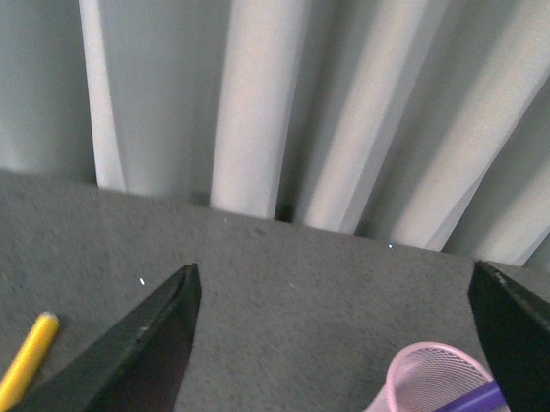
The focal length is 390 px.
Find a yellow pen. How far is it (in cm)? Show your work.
Location: (25, 372)
Edges: (10, 365), (33, 379)
Size in the image = sqrt((33 - 10)^2 + (379 - 365)^2) = 27 px
True size: about 2.0 cm
Depth = focal length * true size / size in the image = 390 * 2.0 / 27 = 28.9 cm
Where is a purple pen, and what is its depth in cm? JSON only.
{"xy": [462, 407], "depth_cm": 26.8}
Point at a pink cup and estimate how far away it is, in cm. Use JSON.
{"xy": [427, 385], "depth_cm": 29.9}
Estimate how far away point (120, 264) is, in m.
0.41
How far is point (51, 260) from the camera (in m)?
0.40
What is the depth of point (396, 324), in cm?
42.8
